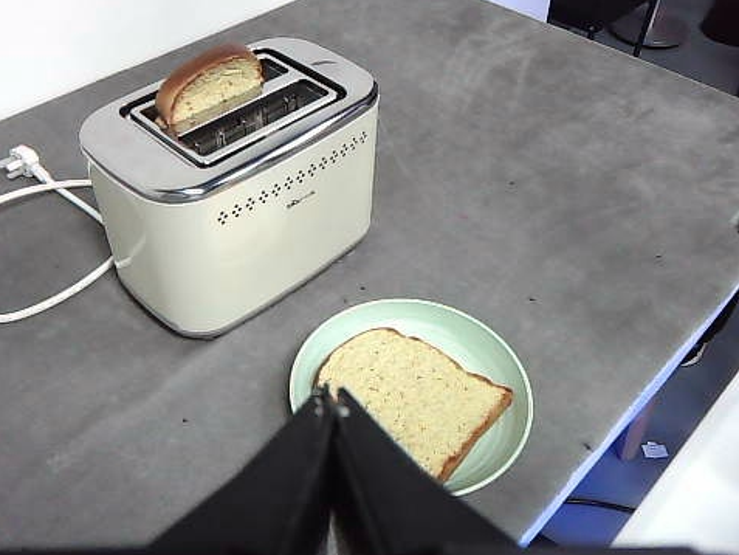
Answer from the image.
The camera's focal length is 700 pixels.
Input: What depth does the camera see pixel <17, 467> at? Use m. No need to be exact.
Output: 0.55 m from the camera.
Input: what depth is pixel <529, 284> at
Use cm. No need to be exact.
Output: 71 cm.
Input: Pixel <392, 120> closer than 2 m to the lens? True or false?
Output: true
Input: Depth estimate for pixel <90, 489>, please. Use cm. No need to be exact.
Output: Roughly 54 cm.
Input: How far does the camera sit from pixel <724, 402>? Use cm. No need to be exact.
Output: Approximately 61 cm.
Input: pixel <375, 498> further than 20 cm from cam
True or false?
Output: false
